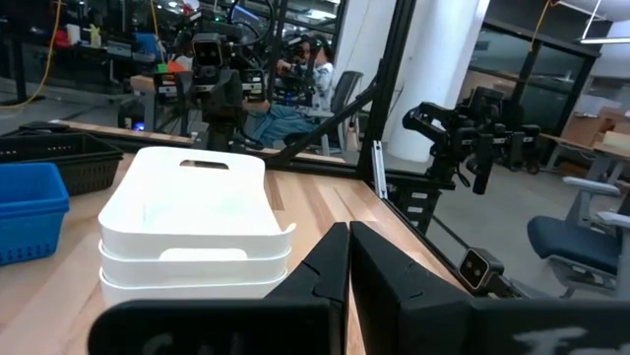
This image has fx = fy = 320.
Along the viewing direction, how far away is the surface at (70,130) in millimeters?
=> 684
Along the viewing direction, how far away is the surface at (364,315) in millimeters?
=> 83
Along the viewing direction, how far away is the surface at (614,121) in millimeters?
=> 4294
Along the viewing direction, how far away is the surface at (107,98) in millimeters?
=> 3586
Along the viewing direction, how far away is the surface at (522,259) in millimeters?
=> 2497
